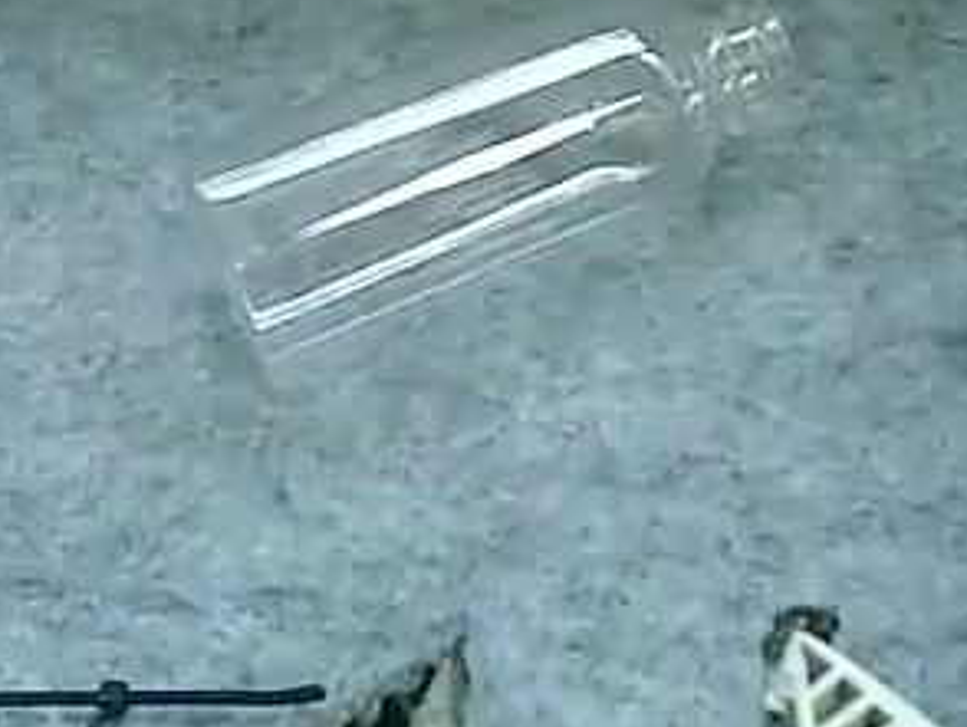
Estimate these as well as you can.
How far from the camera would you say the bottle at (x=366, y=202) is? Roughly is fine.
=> 29 centimetres
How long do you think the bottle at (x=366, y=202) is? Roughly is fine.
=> 12 centimetres
